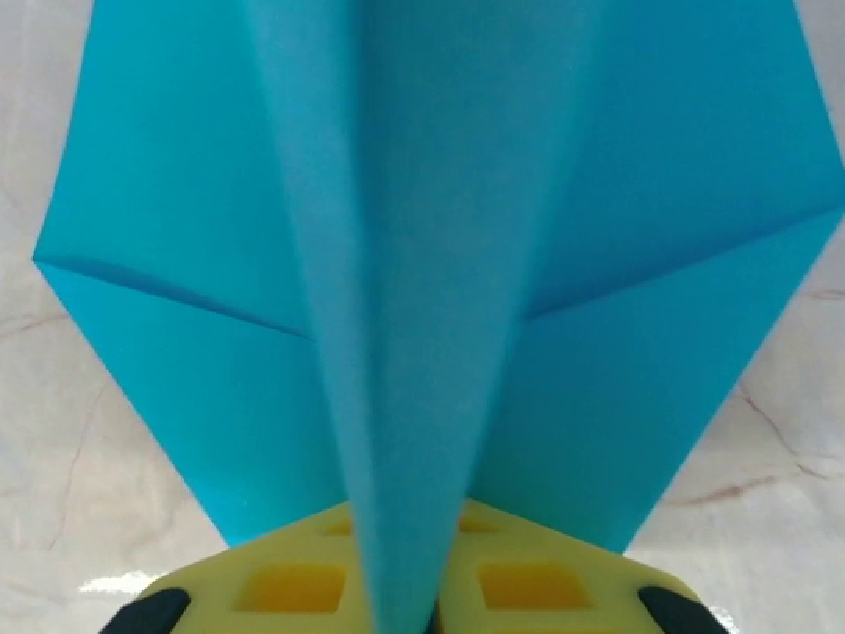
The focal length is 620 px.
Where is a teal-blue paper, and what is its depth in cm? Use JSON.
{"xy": [508, 235], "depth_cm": 6.9}
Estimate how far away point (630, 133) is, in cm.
6.8
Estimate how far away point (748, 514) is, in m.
0.09
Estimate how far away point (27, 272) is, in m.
0.09
